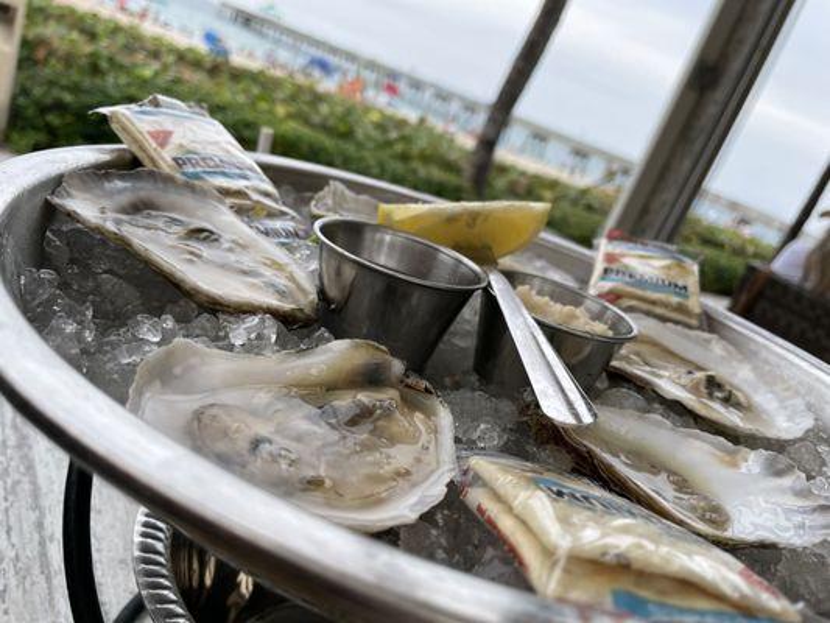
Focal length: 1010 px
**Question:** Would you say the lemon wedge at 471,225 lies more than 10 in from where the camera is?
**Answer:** yes

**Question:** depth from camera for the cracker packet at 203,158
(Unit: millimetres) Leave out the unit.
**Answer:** 367

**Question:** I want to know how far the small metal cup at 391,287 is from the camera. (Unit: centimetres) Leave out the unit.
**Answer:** 29.4

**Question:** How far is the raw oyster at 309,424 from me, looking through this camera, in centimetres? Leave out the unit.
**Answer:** 25.5

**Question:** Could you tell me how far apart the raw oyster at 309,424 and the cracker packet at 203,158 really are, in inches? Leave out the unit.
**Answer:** 5.9

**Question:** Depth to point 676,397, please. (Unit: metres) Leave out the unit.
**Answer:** 0.336

